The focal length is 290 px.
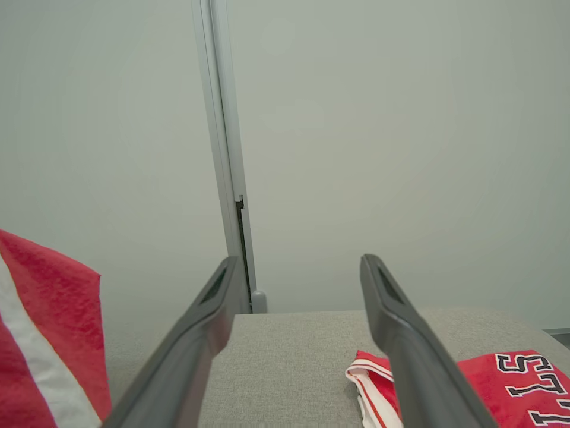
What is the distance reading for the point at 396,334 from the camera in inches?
2.89

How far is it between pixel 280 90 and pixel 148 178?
0.368 metres

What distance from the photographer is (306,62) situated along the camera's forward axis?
0.633m

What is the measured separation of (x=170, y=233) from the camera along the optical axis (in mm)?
745

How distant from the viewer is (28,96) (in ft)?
2.249

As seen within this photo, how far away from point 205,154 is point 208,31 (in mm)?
249

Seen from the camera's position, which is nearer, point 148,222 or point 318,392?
point 318,392

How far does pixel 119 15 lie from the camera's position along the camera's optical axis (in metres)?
0.637

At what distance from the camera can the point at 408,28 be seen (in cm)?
60.2

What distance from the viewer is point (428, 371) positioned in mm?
61

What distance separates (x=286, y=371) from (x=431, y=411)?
29.2 cm

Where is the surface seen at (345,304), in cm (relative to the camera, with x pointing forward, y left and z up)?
(75.7, -16.3, -24.0)

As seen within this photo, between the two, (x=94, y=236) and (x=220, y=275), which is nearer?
(x=220, y=275)

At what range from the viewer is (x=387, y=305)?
0.079 m

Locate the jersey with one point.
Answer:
[540,380]

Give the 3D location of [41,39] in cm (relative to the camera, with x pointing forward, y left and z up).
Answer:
(65.5, 52.3, 37.4)

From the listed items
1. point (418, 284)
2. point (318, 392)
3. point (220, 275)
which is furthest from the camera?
point (418, 284)

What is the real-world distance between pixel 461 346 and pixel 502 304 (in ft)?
1.743
